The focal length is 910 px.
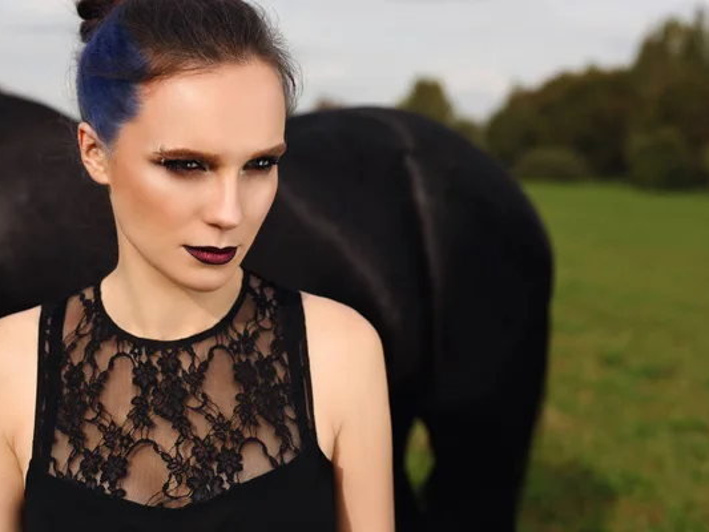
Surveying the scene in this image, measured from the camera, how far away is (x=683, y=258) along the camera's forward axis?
14.8 meters

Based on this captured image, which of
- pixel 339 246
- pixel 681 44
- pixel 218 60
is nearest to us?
pixel 218 60

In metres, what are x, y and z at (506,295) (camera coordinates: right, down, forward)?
(0.47, 0.09, 2.82)

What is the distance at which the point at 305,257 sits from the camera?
8.17 feet

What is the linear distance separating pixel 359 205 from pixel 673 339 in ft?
22.5

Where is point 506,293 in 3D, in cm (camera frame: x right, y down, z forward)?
(47, 8, 282)

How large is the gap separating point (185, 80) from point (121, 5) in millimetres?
185

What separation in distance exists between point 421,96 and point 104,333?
6338cm

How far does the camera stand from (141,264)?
158cm

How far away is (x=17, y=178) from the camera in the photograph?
220cm

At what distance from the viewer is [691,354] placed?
8.09m

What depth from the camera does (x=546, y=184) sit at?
38190 millimetres

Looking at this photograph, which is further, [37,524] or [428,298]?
[428,298]

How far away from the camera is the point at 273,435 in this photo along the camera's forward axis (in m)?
1.60

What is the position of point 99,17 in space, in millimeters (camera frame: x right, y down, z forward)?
(-429, -416, 1532)

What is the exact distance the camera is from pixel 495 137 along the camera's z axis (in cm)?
4565

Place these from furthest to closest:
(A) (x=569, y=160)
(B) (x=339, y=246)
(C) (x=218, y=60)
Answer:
(A) (x=569, y=160) > (B) (x=339, y=246) > (C) (x=218, y=60)

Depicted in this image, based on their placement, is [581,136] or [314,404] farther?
[581,136]

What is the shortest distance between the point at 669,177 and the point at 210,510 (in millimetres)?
34631

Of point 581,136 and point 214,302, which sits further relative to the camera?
point 581,136

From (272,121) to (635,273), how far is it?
1258 centimetres

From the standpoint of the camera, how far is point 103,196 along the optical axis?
225cm

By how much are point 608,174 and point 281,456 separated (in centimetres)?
4125
